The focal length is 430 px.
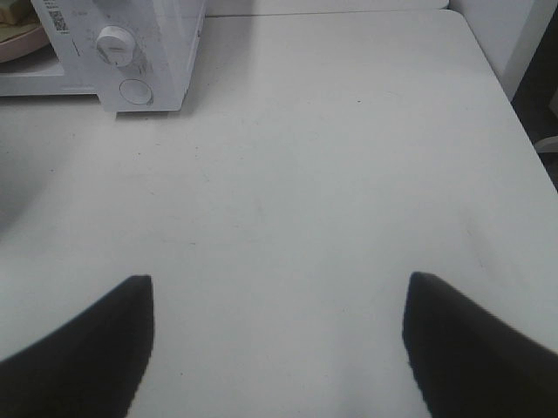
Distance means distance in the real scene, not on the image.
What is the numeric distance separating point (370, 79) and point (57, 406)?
56.1 cm

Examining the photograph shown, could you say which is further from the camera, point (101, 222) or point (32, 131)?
point (32, 131)

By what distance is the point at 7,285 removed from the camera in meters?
0.40

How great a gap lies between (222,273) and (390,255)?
0.16m

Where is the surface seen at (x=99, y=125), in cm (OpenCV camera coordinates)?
(-21.9, -8.1, 53.6)

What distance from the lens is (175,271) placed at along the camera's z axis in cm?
40.6

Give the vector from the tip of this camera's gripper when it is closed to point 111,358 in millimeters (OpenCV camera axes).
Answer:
(-35, 4, -28)

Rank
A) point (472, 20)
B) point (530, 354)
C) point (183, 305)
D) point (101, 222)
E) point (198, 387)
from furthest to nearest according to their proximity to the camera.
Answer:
1. point (472, 20)
2. point (101, 222)
3. point (183, 305)
4. point (198, 387)
5. point (530, 354)

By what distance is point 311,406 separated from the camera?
329 millimetres

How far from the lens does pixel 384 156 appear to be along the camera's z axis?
1.606ft

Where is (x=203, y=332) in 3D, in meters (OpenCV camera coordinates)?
(-0.063, 0.118, 0.368)

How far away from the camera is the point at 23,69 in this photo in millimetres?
535

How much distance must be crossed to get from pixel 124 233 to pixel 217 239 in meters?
0.09

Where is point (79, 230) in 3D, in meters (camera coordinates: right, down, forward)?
(-0.200, 0.039, 0.440)

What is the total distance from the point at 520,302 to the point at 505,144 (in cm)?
19.7

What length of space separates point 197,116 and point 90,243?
20.1cm

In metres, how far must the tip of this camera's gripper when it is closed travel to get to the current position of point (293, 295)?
0.27

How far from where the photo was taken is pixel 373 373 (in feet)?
1.12

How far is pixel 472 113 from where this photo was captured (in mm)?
530

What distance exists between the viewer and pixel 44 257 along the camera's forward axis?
0.42 meters

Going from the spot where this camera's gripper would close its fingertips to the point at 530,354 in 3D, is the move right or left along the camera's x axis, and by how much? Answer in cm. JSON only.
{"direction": "right", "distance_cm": 4.4}

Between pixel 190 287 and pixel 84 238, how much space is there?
0.13m

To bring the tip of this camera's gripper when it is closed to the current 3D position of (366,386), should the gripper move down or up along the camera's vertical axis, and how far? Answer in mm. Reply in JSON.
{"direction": "down", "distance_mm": 118}

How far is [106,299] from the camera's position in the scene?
10.0cm

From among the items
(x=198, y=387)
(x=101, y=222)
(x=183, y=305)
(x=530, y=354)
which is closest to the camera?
(x=530, y=354)

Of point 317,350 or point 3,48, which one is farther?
point 3,48

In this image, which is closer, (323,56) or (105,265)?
(105,265)
